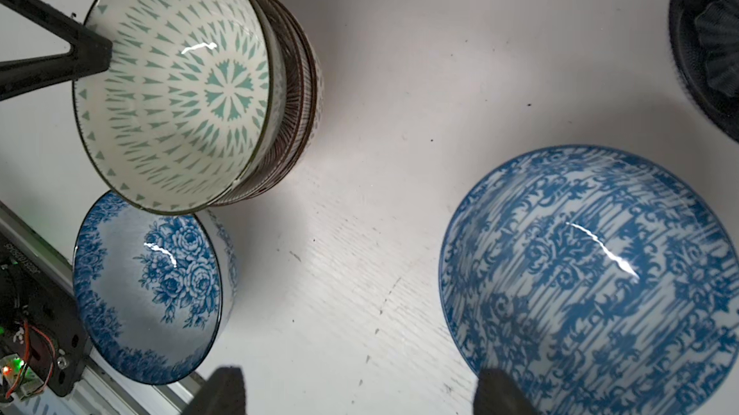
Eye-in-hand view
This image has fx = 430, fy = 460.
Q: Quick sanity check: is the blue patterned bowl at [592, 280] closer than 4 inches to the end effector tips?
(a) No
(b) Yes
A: (a) No
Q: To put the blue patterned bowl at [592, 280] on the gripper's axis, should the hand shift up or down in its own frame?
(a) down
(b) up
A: (a) down
